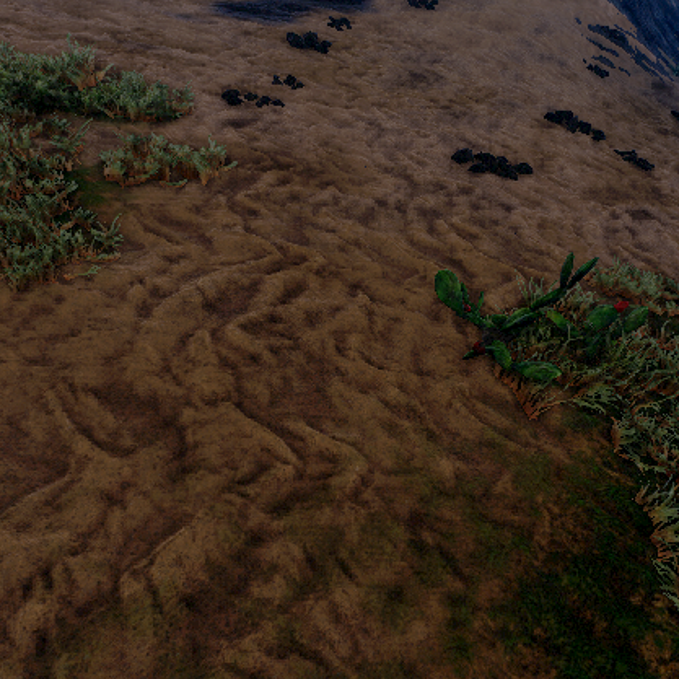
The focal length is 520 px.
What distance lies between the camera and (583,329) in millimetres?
2427

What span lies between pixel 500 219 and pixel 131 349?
2736 millimetres

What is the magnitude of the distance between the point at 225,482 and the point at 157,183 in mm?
2336

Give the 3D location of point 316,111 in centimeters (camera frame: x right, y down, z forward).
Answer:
(-19, -216, 529)

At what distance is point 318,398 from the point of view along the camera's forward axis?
1952mm

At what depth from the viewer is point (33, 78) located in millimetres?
4179

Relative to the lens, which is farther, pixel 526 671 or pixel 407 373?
pixel 407 373

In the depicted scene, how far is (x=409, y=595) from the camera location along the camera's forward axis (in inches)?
51.9

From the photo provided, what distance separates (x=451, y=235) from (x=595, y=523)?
2162 mm

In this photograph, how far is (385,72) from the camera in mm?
7325

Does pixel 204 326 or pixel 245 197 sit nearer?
pixel 204 326

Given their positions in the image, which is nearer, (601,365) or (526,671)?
(526,671)

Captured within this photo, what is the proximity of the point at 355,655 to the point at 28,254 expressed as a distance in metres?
2.07

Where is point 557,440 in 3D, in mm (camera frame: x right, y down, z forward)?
(850, 396, 1926)

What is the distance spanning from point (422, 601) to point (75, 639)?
2.69ft

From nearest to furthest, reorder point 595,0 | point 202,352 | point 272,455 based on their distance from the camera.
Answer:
point 272,455, point 202,352, point 595,0

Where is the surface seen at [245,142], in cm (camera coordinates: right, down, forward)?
(-69, -146, 419)

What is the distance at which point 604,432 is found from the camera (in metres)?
1.99

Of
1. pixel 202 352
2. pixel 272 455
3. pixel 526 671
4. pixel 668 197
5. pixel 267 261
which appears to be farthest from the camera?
pixel 668 197

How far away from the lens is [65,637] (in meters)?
1.17

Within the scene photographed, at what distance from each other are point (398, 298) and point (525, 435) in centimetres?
100

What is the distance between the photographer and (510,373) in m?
2.13

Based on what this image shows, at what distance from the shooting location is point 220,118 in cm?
455
